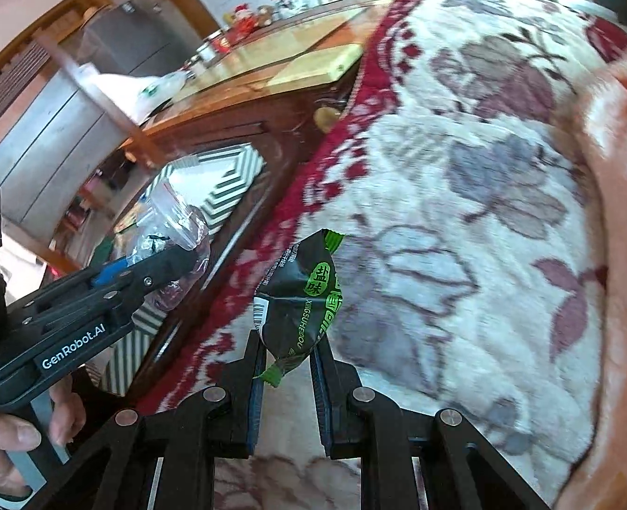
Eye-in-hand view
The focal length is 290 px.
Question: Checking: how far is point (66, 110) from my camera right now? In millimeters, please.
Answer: 371 millimeters.

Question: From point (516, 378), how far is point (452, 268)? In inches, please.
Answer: 3.5 inches.

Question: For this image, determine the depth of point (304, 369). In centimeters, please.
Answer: 19.5 centimeters.

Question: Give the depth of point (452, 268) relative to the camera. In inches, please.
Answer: 7.5 inches.

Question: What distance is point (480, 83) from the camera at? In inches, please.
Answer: 11.0 inches.

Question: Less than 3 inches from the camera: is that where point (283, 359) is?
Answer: No.

